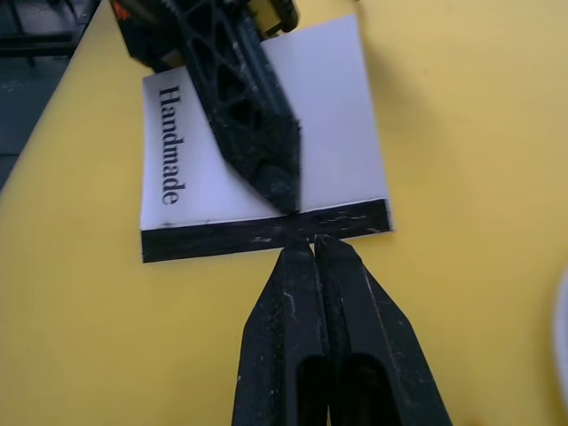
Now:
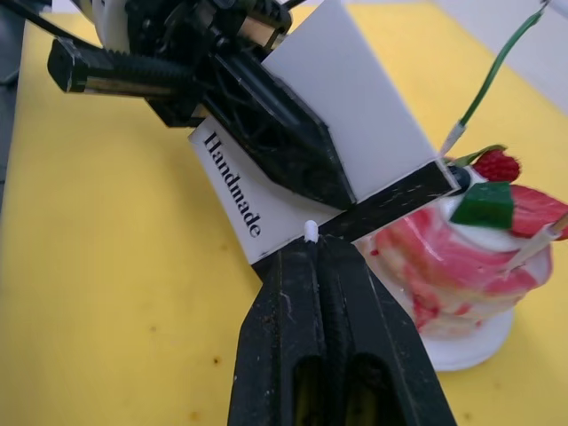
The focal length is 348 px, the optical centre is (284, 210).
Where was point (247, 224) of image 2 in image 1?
moved
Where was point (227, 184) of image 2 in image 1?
moved
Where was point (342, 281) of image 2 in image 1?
on the gripper
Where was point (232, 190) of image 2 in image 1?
moved
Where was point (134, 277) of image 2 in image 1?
[171, 335]
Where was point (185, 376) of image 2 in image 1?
out of view
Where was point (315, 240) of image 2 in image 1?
on the gripper
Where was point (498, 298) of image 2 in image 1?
out of view
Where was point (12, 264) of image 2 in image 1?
out of view
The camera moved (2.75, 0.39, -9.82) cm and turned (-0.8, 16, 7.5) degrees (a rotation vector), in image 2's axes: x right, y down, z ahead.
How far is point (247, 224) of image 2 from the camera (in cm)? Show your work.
In image 1: it moved, so can't triangulate
Depth by eye ~ 14.5 cm
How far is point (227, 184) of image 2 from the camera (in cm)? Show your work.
In image 1: it moved, so can't triangulate
Depth by eye ~ 14.9 cm
